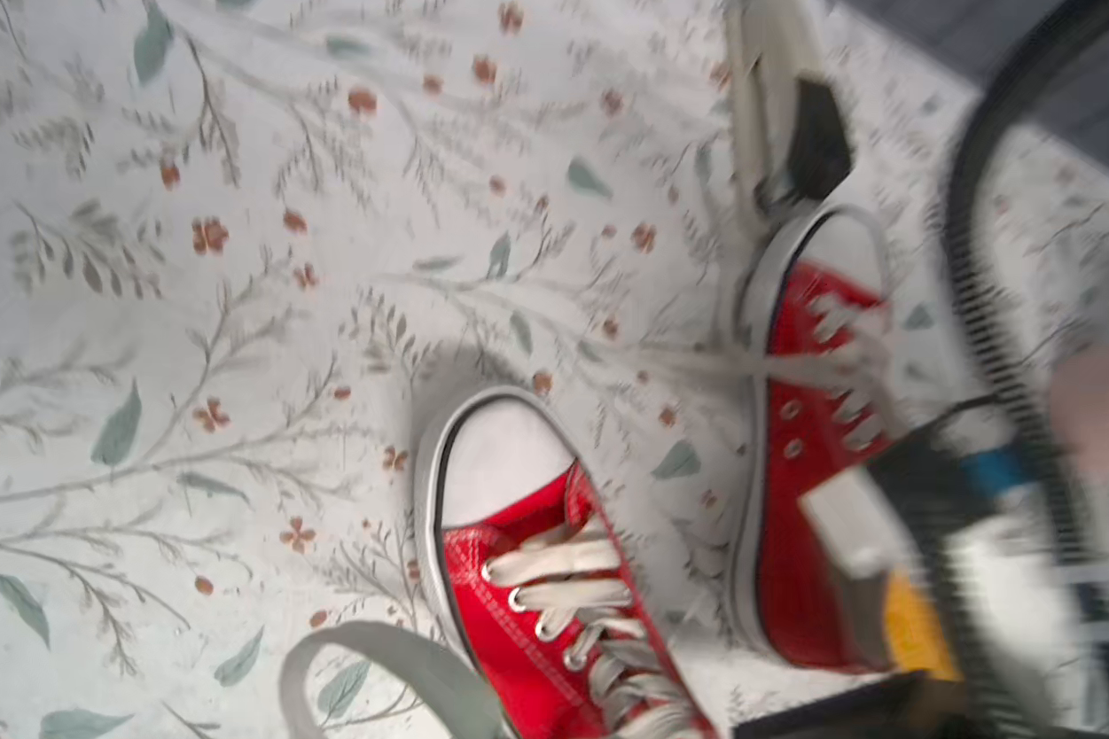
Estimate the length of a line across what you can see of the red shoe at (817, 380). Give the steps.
Physical span ≈ 23.3 cm
Edges: (808, 666), (824, 208)
Span in pixels = sqrt((824 - 808)^2 + (666 - 208)^2) = 458 px
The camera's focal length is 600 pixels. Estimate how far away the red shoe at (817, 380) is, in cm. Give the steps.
Distance = focal length * physical span / span in pixels = 600 * 23.3 / 458 = 30.5 cm
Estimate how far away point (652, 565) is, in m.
0.32
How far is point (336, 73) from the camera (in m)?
0.31
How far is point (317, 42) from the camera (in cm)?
30.8
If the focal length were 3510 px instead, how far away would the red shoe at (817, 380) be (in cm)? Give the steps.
Distance = focal length * physical span / span in pixels = 3510 * 23.3 / 458 = 178.6 cm
